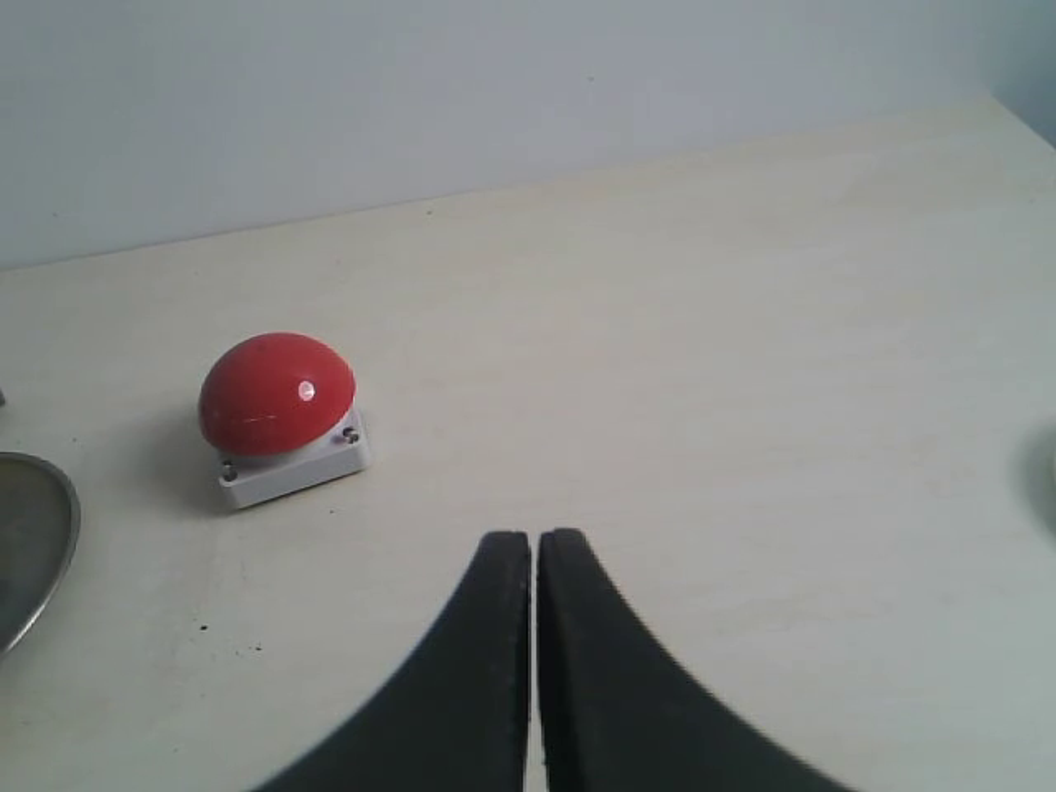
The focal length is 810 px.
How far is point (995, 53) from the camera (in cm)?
66.6
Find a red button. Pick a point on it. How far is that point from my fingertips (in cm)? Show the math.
Where the fingertips would meet: pixel (536, 592), depth ≈ 12.0 cm
Red button: pixel (281, 388), depth ≈ 44.6 cm
Forward = object depth - fingertip depth = 44.6 - 12.0 = 32.6 cm
Right of the fingertips ≈ -13.5 cm
Down from the fingertips ≈ -2.0 cm
Straight-line distance = √(forward² + right² + down²) = √(32.6² + (-13.5)² + (-2.0)²) = 35.3 cm
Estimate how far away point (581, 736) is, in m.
0.068
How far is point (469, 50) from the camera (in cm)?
62.4
